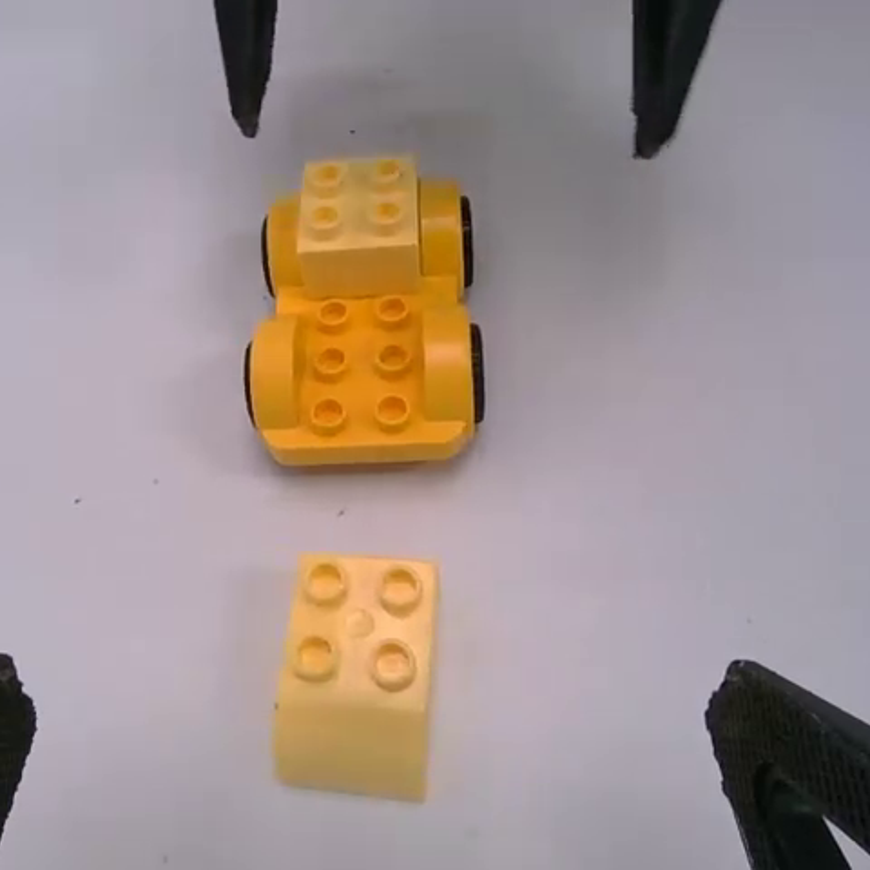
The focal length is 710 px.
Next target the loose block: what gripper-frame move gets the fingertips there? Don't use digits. Left by two millimetres, then down by forty-two millimetres, then forward by thirty-five millimetres
